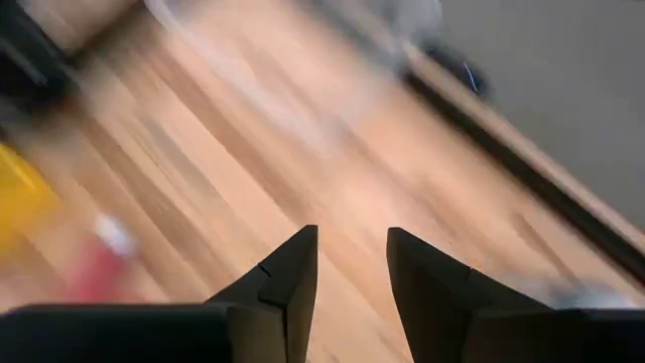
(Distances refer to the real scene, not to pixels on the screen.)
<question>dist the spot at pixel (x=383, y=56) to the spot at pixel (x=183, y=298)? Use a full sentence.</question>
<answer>A string stretched from the spot at pixel (x=383, y=56) to the spot at pixel (x=183, y=298) would measure 40.6 centimeters.</answer>
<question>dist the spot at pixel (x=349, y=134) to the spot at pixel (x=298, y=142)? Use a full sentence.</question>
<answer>A string stretched from the spot at pixel (x=349, y=134) to the spot at pixel (x=298, y=142) would measure 6.7 centimeters.</answer>
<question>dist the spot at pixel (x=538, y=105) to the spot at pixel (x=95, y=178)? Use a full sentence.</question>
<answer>A string stretched from the spot at pixel (x=538, y=105) to the spot at pixel (x=95, y=178) would measure 60.1 centimeters.</answer>
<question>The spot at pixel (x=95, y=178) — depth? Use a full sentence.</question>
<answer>In this image, the depth of the spot at pixel (x=95, y=178) is roughly 44.7 centimeters.</answer>
